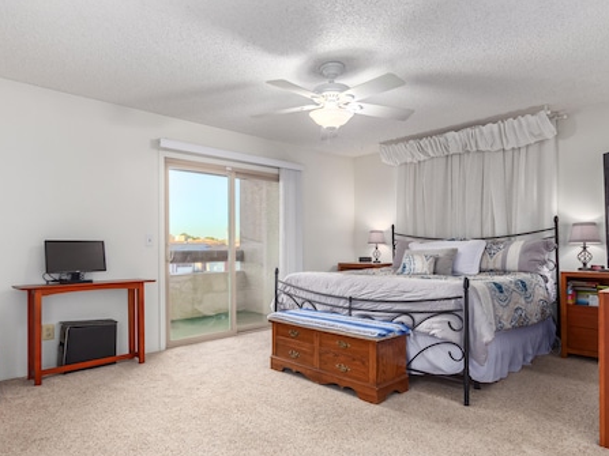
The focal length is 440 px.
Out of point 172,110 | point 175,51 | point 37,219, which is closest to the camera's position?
point 175,51

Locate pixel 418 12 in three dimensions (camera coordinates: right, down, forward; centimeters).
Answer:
(65, -122, 260)

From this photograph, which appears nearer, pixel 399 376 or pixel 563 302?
pixel 399 376

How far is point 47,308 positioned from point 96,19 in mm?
2337

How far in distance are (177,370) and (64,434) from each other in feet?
4.28

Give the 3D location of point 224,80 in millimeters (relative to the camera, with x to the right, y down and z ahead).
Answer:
(-650, -1176, 3537)

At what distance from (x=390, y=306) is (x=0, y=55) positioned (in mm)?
3290

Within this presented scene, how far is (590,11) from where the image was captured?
2645 mm

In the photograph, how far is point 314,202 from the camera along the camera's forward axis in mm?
5994

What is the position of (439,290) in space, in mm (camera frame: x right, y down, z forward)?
(912, 430, 3052)

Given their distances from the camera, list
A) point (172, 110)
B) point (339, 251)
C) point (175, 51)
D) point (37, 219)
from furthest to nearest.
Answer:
point (339, 251)
point (172, 110)
point (37, 219)
point (175, 51)

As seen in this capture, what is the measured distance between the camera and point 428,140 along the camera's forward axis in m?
5.30

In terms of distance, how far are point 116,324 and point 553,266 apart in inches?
163

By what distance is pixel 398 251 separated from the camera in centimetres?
516

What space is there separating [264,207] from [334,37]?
2.88 m

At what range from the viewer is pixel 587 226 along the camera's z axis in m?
4.15

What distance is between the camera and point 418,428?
2469mm

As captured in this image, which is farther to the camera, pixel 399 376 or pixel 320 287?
pixel 320 287

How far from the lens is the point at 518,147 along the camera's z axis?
4720mm

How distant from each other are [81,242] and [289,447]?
8.32 ft

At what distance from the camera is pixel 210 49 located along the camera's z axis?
299 centimetres

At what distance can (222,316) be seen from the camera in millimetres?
4976
